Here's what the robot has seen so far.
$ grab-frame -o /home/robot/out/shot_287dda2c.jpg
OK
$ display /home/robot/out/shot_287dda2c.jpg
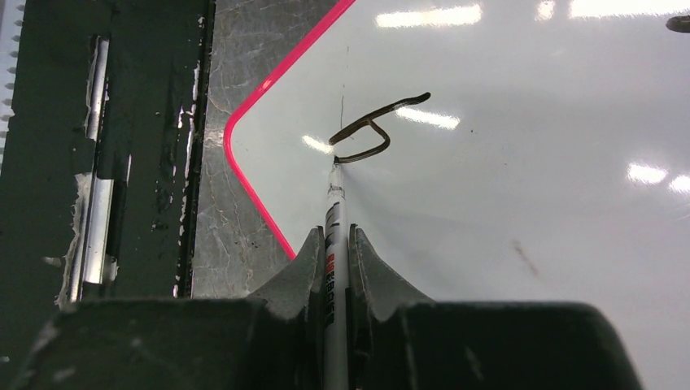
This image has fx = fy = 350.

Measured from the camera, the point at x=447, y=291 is 18.8 centimetres away.
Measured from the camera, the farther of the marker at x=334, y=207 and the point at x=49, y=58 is the point at x=49, y=58.
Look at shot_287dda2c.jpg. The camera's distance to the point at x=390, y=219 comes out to 19.0 centimetres.
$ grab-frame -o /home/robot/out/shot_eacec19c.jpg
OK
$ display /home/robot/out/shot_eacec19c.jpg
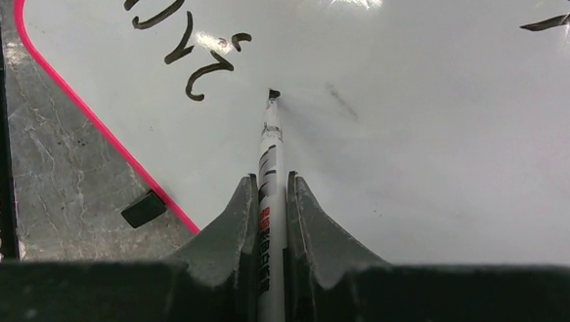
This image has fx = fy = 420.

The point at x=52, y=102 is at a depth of 25.4 centimetres.
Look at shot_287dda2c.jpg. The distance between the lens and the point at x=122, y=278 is 23.3 centimetres.
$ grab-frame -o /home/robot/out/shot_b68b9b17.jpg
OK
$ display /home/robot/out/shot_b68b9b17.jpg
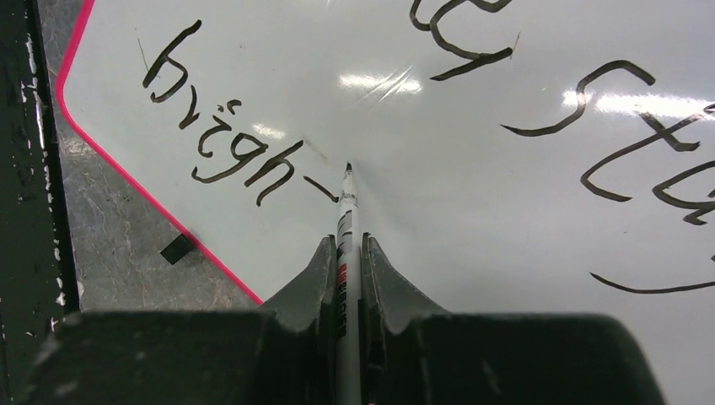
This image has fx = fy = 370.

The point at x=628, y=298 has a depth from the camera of 18.6 centimetres.
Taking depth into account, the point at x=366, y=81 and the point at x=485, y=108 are 5.8 centimetres apart.
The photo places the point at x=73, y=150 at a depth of 26.8 centimetres.
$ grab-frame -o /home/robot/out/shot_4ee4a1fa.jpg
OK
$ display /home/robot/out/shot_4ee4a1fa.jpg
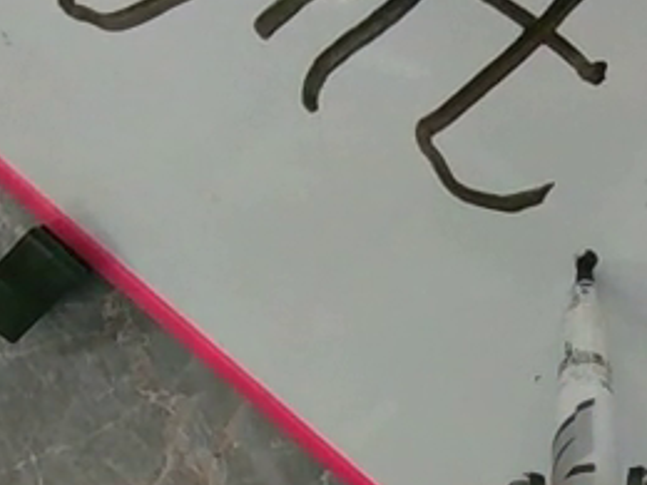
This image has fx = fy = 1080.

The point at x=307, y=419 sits 23.5 centimetres from the camera.
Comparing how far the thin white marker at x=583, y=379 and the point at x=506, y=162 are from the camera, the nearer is the thin white marker at x=583, y=379.
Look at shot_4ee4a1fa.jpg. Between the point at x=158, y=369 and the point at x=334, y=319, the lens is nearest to the point at x=334, y=319.
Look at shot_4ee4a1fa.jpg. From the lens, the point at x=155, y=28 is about 20.7 centimetres away.
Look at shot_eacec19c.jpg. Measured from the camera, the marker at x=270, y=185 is 12.8 centimetres away.
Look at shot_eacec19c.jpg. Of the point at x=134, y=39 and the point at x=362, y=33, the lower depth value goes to the point at x=362, y=33.
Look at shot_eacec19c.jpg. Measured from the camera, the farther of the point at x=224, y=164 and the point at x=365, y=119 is the point at x=224, y=164.
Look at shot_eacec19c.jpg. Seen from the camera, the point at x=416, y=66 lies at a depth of 16.6 centimetres.
